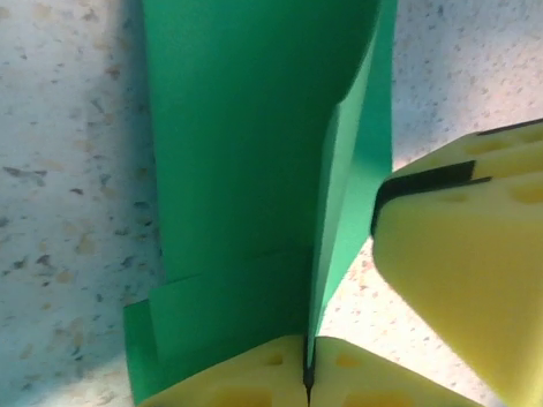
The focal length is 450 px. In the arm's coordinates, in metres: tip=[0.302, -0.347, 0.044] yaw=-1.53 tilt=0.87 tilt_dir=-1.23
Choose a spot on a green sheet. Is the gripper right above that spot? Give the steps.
Green sheet: pixel (262, 6)
Where the gripper would land: (252, 329)
Gap right in the picture ~ 0.014 m
Gap up in the picture ~ 0.073 m
Picture right, in the arm's axes = (cos(yaw), sin(yaw)) = (cos(-1.53), sin(-1.53)) = (0.041, -0.999)
Picture up, in the arm's axes = (-sin(yaw), cos(yaw)) = (0.999, 0.041)
Move = gap right * picture right + gap up * picture up = 0.014 * (0.041, -0.999) + 0.073 * (0.999, 0.041) = (0.074, -0.011) m
New position = tip + move = (0.302, -0.347) + (0.074, -0.011) = (0.376, -0.358) m
Distance to move = sqrt(0.074**2 + (-0.011)**2) = 0.075 m
Lined up (within 0.02 m)? 0.075 >= 0.02, so no
